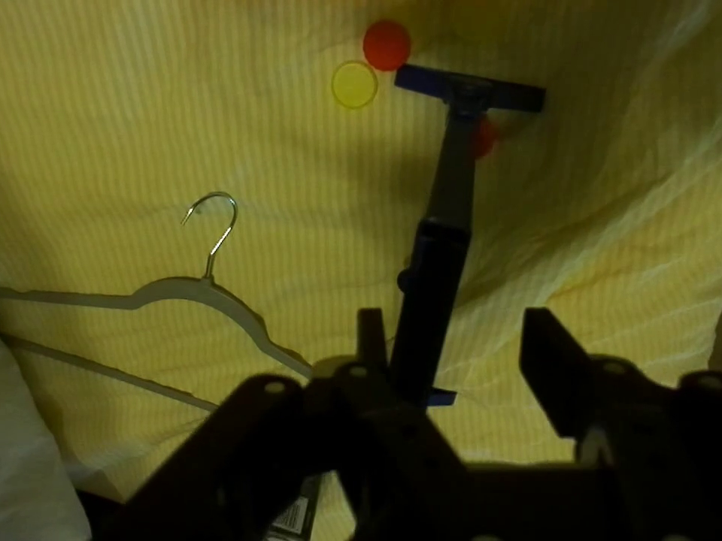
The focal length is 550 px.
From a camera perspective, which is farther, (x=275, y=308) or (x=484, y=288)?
(x=275, y=308)

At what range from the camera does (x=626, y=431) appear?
0.096 m

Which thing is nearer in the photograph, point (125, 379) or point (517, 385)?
point (517, 385)

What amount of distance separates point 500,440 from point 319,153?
31.1 centimetres

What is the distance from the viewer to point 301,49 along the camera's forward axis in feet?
1.221

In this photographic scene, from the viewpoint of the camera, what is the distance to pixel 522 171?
0.386 m

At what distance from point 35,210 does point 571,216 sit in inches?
16.34

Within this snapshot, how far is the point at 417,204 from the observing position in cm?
42.1

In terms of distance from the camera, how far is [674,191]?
0.366 metres

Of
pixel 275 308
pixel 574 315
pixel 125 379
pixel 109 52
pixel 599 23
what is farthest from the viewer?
pixel 125 379

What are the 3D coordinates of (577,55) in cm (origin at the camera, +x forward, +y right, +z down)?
(34.8, 13.6, -13.5)

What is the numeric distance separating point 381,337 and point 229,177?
308 mm

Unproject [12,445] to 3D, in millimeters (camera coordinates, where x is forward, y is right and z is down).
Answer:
(494, -314, 158)

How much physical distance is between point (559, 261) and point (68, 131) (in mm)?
370

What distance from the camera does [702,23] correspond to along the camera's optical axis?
0.323 meters

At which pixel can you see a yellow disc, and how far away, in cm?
[354,84], 38.1 cm

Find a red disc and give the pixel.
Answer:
[486,139]

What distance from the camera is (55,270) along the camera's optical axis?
47.7cm

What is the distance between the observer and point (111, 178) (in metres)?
0.429
